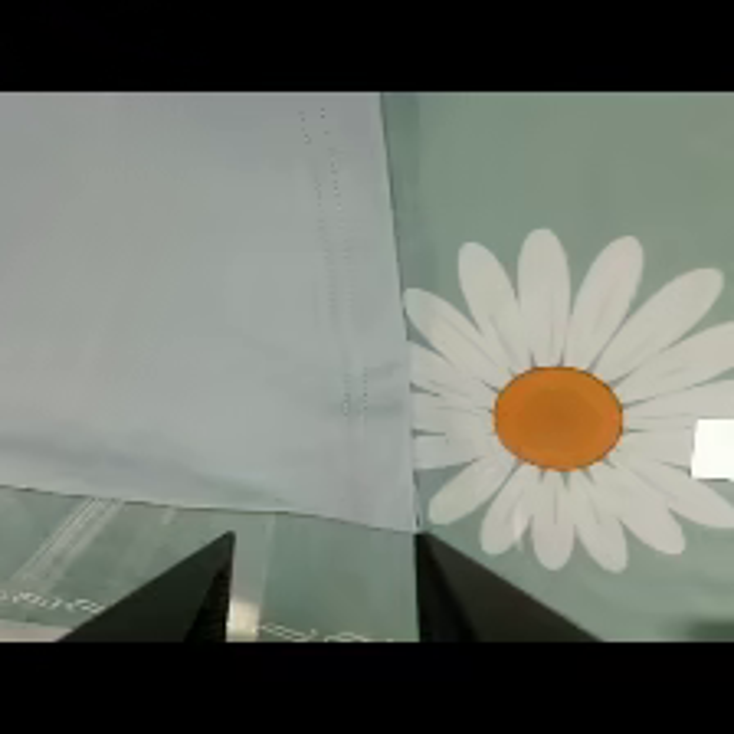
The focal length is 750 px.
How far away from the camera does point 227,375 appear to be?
268 mm

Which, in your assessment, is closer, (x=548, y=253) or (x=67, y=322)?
(x=548, y=253)

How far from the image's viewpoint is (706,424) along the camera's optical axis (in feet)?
0.713

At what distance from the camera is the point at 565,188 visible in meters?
0.196

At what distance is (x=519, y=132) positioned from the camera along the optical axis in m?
0.192

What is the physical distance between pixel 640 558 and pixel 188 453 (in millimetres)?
168

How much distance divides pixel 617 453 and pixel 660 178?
0.084m

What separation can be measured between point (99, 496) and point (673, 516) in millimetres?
225

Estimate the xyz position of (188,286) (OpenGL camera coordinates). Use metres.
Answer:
(-0.044, 0.042, -0.253)

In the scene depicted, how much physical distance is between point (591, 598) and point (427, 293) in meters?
0.127

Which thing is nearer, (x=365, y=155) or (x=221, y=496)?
(x=365, y=155)

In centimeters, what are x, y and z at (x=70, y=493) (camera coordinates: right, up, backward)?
(-11.0, -3.7, -33.2)

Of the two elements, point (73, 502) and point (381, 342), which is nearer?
point (381, 342)

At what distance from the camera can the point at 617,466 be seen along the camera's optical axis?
9.23 inches

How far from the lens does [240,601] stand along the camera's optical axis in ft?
1.090

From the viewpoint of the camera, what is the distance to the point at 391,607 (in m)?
0.304

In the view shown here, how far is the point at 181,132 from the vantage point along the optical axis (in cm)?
22.3

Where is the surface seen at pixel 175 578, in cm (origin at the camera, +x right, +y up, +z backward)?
(-3.1, -3.6, -16.0)

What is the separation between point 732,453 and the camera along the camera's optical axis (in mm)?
219

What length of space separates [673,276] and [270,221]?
11.5 centimetres

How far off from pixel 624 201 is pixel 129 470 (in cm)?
21.2
